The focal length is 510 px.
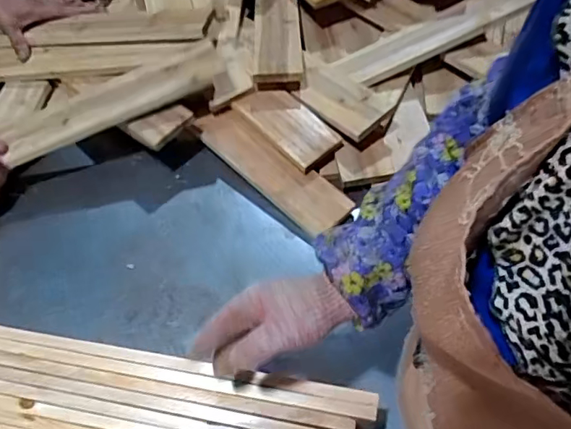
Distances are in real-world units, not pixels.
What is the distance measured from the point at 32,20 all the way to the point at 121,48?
0.591 ft

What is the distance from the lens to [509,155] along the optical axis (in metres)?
0.280

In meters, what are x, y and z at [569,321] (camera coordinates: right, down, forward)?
(0.123, 0.047, 0.225)

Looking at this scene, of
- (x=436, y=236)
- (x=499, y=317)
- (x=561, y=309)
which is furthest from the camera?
(x=436, y=236)

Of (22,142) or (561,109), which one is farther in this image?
(22,142)

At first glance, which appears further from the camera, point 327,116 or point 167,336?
point 327,116

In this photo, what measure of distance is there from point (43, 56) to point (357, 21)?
1.822 feet

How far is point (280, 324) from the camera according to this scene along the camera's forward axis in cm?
45.6

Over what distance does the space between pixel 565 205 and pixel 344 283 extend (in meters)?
0.239

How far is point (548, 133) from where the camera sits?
10.18 inches

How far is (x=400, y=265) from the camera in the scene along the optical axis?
46.8cm

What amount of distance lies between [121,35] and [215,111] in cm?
20.9

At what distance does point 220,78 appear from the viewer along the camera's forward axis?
811 mm

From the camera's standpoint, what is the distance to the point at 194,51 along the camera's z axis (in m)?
0.822

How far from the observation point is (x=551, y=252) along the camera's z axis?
0.790 ft

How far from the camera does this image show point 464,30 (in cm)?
86.6

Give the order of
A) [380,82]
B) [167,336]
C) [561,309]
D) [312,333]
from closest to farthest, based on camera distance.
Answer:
[561,309] < [312,333] < [167,336] < [380,82]

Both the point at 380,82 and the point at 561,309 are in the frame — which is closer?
the point at 561,309

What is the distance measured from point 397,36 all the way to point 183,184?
42.2 centimetres

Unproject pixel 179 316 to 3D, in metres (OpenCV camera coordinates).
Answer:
(-0.146, 0.141, 0.689)

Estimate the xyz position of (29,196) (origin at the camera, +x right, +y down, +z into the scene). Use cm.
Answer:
(-41.4, -2.8, 82.1)

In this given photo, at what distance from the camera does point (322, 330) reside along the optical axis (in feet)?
1.543

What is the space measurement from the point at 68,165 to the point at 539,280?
0.764 meters
